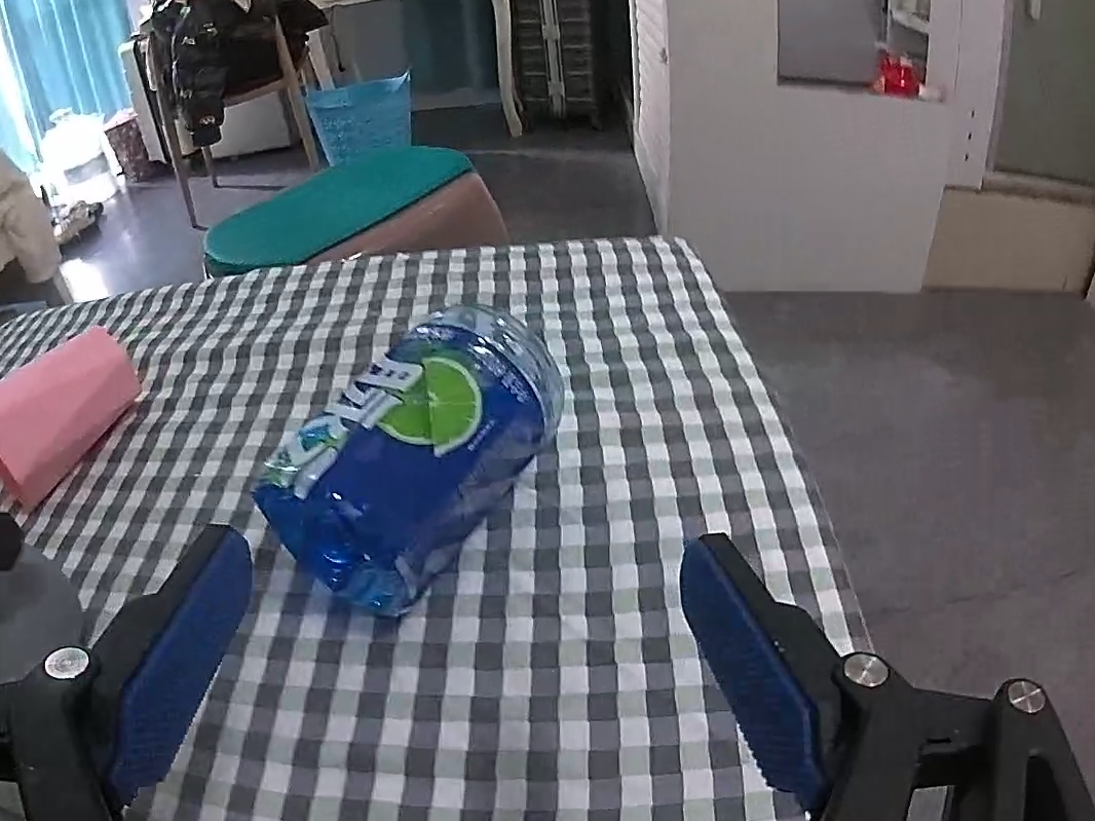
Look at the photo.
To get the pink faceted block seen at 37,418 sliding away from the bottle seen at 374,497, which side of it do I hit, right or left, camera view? Right
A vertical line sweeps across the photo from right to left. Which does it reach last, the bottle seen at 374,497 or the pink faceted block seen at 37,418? The pink faceted block
